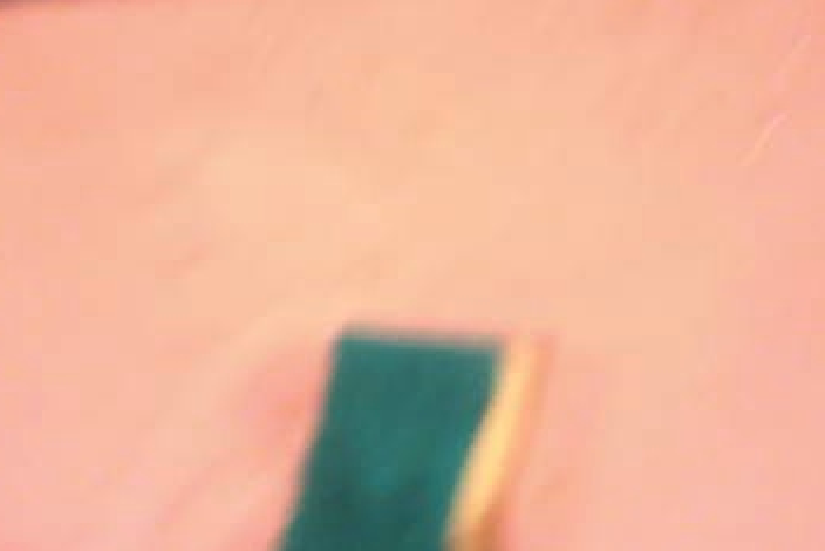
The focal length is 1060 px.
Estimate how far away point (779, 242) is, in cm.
36.5
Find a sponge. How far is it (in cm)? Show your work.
Location: (387, 538)
Edges: (309, 449), (497, 507)
Apparent span = sqrt((497 - 309)^2 + (507 - 449)^2) = 197 px
Actual span ≈ 6.8 cm
Distance = focal length * actual span / apparent span = 1060 * 6.8 / 197 = 36.6 cm
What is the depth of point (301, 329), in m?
0.44
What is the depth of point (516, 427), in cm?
36.6
